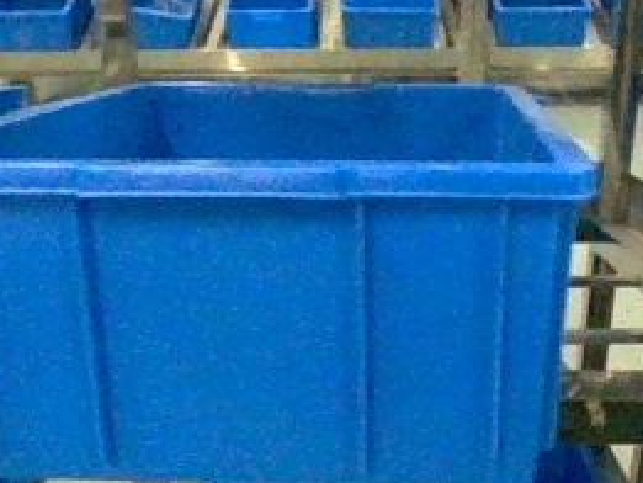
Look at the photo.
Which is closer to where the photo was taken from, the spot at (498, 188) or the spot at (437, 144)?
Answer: spot at (498, 188)
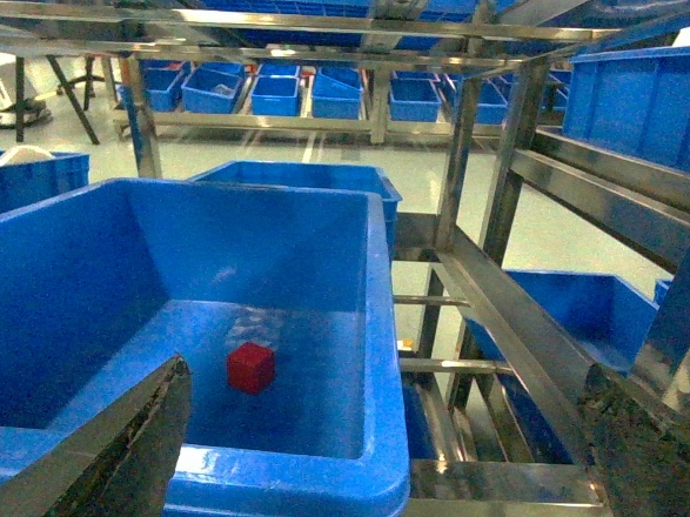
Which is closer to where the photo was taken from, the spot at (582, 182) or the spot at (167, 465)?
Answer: spot at (167, 465)
